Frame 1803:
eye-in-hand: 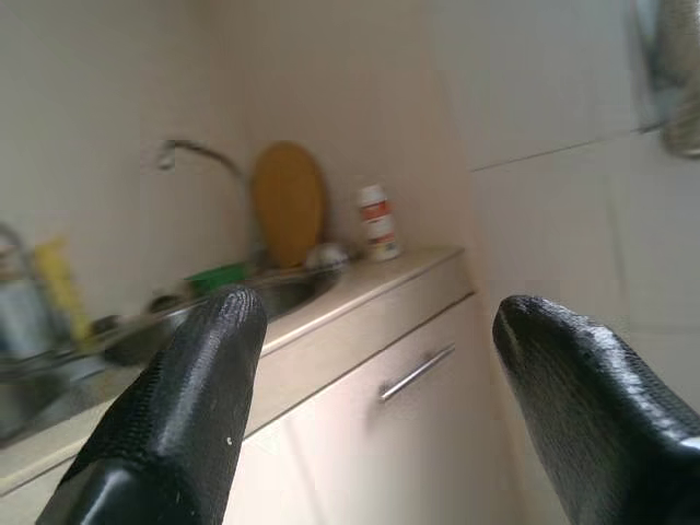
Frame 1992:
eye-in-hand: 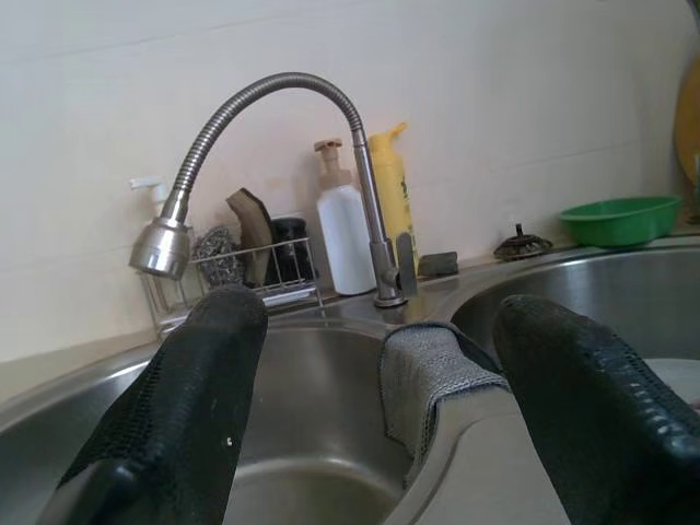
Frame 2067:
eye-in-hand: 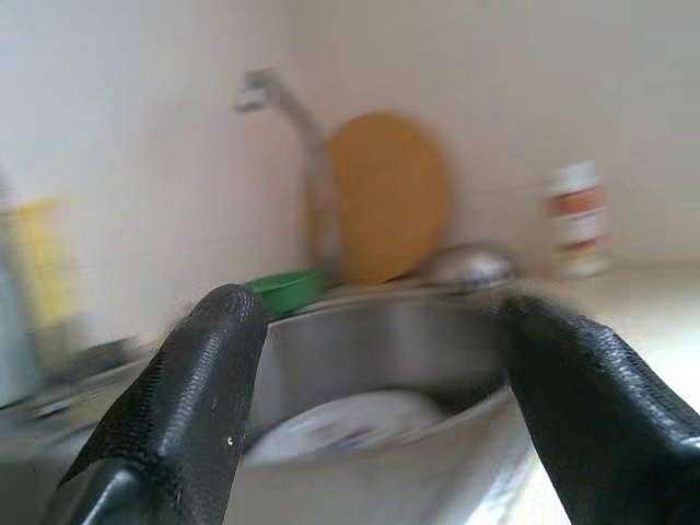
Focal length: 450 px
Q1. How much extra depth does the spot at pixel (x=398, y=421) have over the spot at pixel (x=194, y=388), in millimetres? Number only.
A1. 455

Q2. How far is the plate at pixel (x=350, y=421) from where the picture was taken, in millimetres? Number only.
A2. 548

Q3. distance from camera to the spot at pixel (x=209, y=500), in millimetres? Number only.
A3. 66

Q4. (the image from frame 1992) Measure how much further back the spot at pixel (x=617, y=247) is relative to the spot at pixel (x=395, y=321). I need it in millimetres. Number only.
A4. 80

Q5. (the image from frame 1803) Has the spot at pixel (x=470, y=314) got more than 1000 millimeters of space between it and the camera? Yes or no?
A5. No

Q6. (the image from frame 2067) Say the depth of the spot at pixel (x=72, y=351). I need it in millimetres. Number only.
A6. 505

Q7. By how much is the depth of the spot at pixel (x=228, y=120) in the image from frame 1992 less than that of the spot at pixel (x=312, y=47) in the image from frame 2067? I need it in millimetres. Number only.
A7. 418

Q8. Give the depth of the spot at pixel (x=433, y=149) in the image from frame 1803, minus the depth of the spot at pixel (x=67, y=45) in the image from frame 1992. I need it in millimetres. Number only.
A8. 256

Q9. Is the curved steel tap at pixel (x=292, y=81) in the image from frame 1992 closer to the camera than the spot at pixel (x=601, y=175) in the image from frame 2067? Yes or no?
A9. Yes

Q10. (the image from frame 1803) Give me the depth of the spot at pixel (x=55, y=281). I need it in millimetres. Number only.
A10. 810

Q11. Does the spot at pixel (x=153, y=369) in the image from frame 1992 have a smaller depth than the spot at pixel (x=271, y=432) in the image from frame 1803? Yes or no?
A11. Yes

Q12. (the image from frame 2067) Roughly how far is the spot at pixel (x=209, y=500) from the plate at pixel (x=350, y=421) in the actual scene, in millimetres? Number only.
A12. 508

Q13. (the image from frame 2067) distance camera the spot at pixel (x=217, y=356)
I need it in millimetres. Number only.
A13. 71

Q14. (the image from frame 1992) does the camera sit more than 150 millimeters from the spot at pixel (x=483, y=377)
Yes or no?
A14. Yes

